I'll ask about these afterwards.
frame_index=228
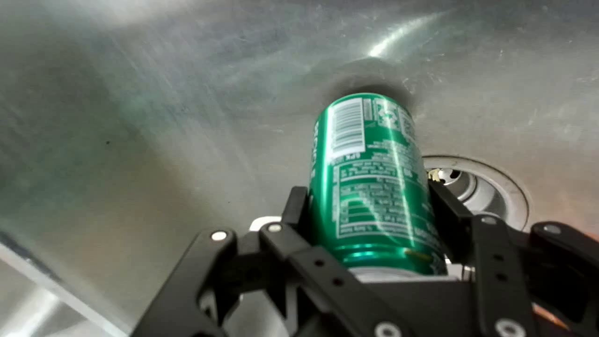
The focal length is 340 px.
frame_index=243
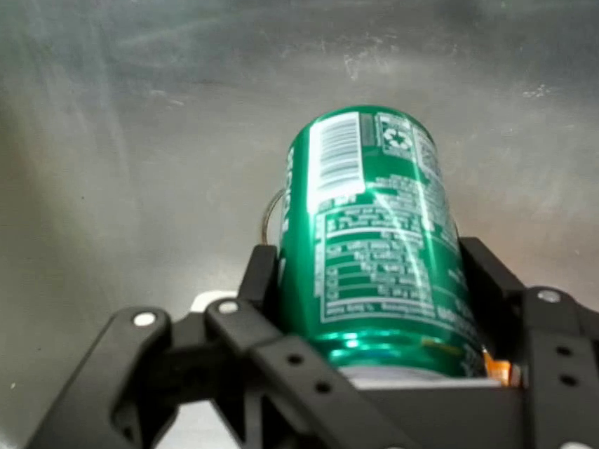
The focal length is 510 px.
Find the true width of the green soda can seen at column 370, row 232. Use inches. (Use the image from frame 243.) 2.1
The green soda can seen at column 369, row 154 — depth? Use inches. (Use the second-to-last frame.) 5.8
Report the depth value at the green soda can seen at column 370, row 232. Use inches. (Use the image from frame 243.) 5.4
